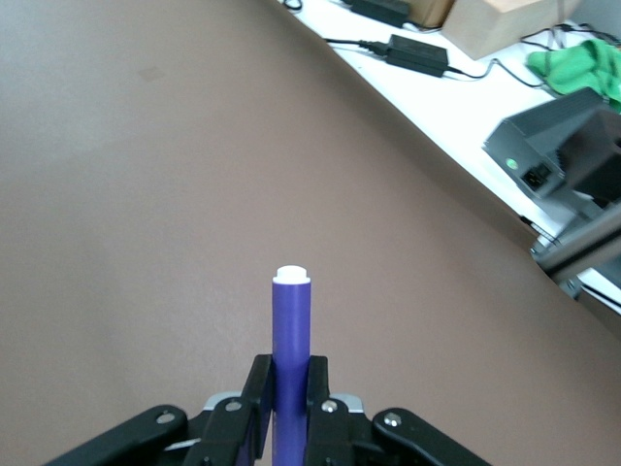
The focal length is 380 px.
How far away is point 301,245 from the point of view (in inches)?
16.05

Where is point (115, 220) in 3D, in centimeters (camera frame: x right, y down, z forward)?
(-20.0, -1.7, 37.9)

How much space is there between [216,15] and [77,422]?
22.79 inches

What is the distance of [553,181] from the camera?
50.1cm

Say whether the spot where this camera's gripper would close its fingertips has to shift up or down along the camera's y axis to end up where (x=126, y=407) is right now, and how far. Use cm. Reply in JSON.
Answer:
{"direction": "down", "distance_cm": 7.4}

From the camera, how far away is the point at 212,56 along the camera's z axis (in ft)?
1.756

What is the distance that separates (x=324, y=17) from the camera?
0.653 m

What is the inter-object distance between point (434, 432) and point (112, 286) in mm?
326

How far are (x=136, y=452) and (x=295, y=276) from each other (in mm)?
79

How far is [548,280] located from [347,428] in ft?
1.437

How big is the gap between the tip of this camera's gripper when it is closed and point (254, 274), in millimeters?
222

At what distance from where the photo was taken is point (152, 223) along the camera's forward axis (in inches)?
15.16

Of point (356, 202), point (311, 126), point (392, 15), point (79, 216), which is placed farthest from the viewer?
point (392, 15)

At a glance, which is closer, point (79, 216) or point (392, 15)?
point (79, 216)

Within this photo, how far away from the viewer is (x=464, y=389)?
360 millimetres

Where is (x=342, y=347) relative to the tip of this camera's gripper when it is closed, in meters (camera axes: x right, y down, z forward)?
(0.038, 0.043, 0.195)

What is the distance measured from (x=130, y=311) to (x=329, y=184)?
25.6 centimetres

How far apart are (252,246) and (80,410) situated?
0.202 metres

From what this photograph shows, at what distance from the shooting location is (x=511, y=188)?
53.3 centimetres

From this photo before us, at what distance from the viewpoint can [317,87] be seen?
21.51 inches

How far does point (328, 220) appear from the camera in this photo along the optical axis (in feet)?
1.413

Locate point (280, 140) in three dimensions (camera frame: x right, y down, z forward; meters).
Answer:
(-0.042, -0.123, 0.479)

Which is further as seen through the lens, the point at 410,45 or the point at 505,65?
the point at 505,65

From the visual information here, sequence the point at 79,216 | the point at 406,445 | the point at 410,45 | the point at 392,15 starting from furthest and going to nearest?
the point at 392,15 → the point at 410,45 → the point at 79,216 → the point at 406,445

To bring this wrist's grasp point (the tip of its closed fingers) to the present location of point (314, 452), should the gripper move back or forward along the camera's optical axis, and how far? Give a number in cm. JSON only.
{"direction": "back", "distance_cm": 7.5}

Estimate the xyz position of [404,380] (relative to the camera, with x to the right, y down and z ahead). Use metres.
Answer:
(0.086, 0.135, 0.354)
